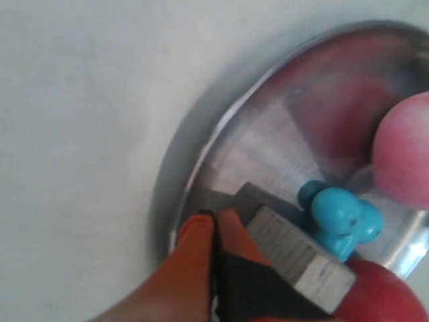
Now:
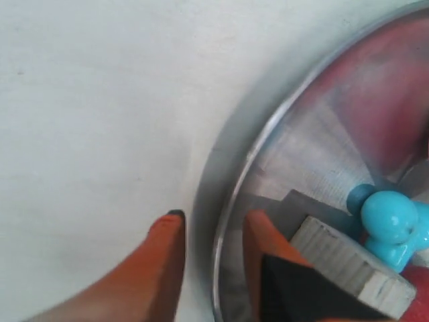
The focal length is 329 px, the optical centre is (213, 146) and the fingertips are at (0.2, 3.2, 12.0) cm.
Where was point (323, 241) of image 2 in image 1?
[274, 227]
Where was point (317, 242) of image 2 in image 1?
[269, 228]
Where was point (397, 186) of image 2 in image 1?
[345, 184]
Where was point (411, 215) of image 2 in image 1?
[355, 210]
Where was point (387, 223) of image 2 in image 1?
[333, 216]
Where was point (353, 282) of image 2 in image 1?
[298, 263]
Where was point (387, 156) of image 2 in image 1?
[335, 157]
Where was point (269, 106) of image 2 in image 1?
[225, 102]
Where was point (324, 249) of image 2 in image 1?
[275, 234]
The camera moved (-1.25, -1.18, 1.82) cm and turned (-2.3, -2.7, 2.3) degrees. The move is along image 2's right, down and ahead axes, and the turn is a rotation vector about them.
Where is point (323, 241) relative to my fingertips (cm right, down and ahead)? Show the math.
Same point in image 1: (274, 227)
Lens distortion: small
Corrected for the turn = (274, 227) rotated by (2.3, 2.7, -2.3) degrees = (293, 211)
Shift in x = 293 - 323 = -30 px
Pixels from centre = 293 - 213 = 80 px
Depth = (focal length · move right - pixels from centre · move ahead) / shift = (329 · (-1.25) - 80 · 1.82) / (-30) = (-411.25 - 145.6) / (-30) = -556.85 / (-30) = 18.6 cm
Right of the camera = (x - centre x) · depth / focal length = (323 - 213) · 18.6 / 329 = 6.2 cm
Down from the camera = (y - centre y) · depth / focal length = (241 - 146) · 18.6 / 329 = 5.4 cm
From the fingertips = (right, down, depth) - fingertips = (6.2, 5.4, 18.6) - (0.2, 3.2, 12.0) = (6.0, 2.2, 6.6) cm
Between the fingers? no
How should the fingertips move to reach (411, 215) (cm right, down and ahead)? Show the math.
Same point in image 1: (355, 210)
Lens distortion: small
Corrected for the turn = (355, 210) rotated by (2.3, 2.7, -2.3) degrees = (375, 192)
Shift in x = 375 - 411 = -36 px
Pixels from centre = 375 - 213 = 162 px
Depth = (focal length · move right - pixels from centre · move ahead) / shift = (329 · (-1.25) - 162 · 1.82) / (-36) = (-411.25 - 294.84) / (-36) = -706.09 / (-36) = 19.6 cm
Right of the camera ≈ 11.6 cm
Down from the camera ≈ 4.0 cm
From the fingertips = (right, down, depth) - fingertips = (11.6, 4.0, 19.6) - (0.2, 3.2, 12.0) = (11.4, 0.8, 7.6) cm
Between the fingers? no
